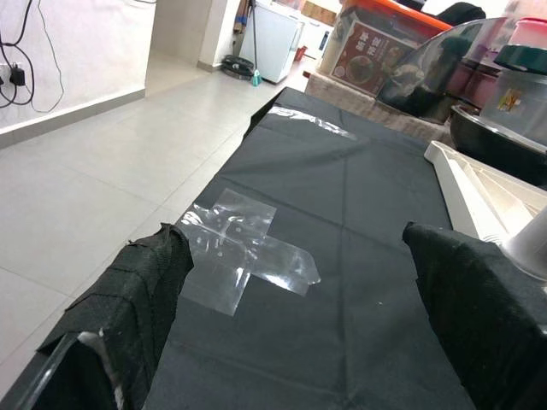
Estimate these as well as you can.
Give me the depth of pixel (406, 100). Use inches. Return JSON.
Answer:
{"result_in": 48.5}
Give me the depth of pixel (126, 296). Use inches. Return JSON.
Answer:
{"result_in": 2.6}
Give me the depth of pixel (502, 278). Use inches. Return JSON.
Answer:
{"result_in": 2.7}
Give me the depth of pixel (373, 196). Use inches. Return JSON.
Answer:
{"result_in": 19.2}
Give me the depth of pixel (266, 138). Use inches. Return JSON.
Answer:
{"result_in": 21.0}
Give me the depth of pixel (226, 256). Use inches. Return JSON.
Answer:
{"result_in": 11.3}
